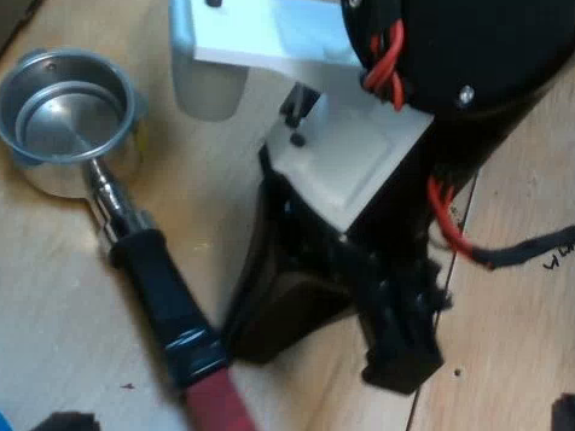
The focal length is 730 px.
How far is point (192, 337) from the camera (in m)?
0.300
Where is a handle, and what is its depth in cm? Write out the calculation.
Location: (195, 351)
Edge pixels: (131, 234), (204, 376)
Span in the image = √((204 - 131)² + (376 - 234)²) = 160 px
True span ≈ 7.0 cm
Distance = focal length × true span / span in the image = 730 × 7.0 / 160 = 31.9 cm
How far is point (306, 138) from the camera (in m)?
0.246
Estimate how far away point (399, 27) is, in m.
0.189
